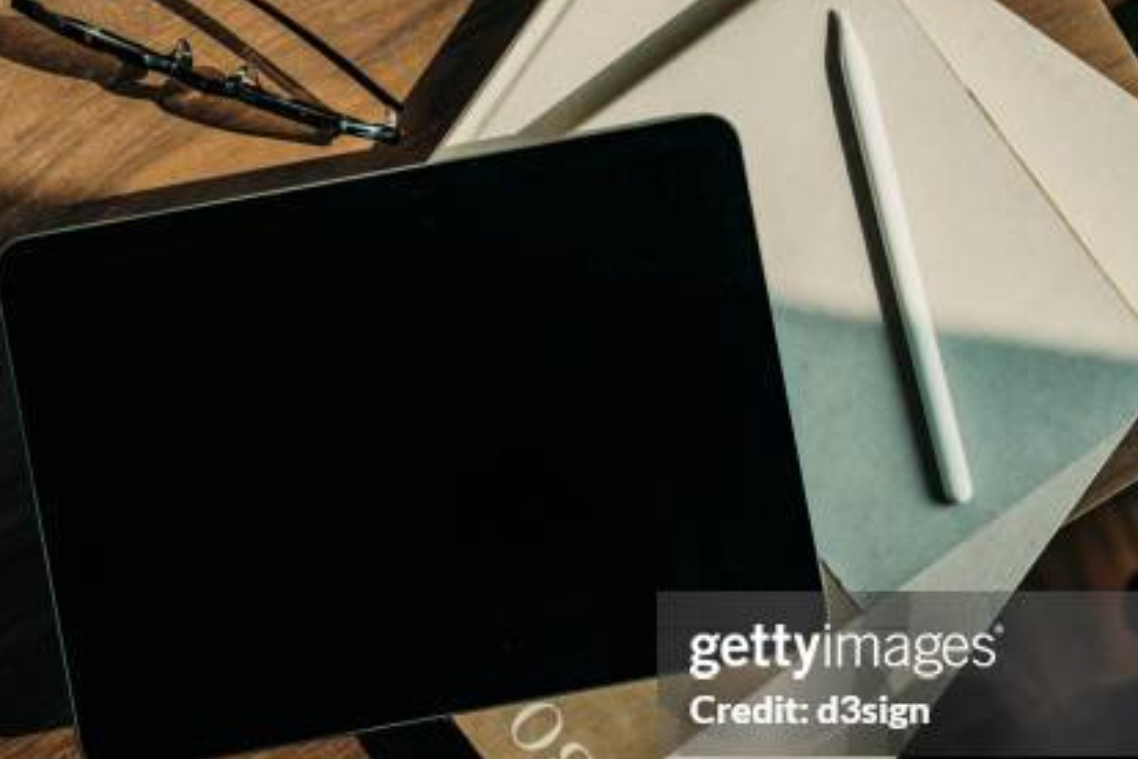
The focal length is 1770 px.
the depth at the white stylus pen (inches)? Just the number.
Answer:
23.6
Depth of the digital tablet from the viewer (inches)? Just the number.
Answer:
22.2
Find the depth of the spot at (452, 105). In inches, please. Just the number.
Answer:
24.5
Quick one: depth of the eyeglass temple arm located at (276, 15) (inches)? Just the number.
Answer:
24.1
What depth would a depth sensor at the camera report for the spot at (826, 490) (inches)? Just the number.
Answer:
23.8
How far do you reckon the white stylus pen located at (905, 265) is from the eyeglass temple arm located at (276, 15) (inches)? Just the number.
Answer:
9.2
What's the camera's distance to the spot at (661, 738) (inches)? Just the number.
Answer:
24.5
